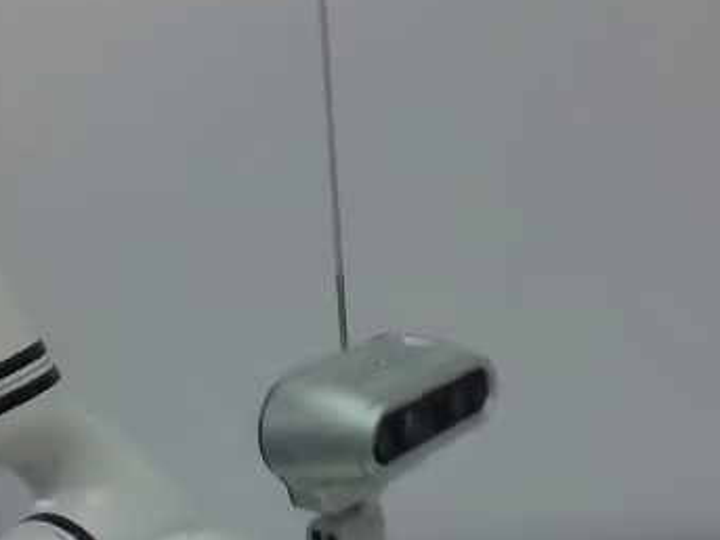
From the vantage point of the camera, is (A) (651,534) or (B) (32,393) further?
(A) (651,534)

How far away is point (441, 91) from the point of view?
0.83 metres

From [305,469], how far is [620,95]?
49.0cm

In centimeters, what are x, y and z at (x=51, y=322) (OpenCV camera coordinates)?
(-19.4, 3.3, 79.8)

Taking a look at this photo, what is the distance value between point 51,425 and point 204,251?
310 millimetres

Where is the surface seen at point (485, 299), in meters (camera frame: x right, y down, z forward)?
(0.083, 0.020, 0.842)

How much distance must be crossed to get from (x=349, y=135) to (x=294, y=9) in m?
0.09

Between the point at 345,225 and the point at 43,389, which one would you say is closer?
the point at 43,389

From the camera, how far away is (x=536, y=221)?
844 millimetres

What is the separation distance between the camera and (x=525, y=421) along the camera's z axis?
0.85m

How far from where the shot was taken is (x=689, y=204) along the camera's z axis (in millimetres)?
858

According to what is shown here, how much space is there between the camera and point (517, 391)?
33.45 inches

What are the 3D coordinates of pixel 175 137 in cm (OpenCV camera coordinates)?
(-11.6, -8.3, 80.1)

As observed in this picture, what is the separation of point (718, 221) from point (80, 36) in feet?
1.42

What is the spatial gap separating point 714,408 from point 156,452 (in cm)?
37.7

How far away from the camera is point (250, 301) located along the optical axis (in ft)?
2.67

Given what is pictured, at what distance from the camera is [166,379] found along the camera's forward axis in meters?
0.81

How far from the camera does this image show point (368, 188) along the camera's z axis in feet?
2.70

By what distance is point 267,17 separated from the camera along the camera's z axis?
31.62 inches

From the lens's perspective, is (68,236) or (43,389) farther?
(68,236)

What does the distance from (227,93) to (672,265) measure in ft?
1.04
